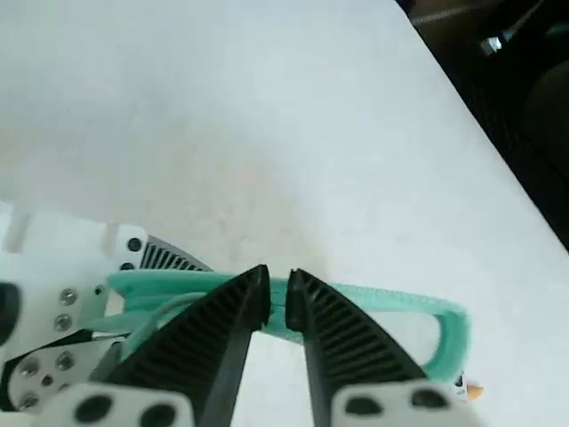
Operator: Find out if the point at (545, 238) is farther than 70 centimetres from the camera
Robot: no
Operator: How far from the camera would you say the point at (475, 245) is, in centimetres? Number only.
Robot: 42.2
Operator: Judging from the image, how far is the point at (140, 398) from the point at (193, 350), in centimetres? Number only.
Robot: 1.9
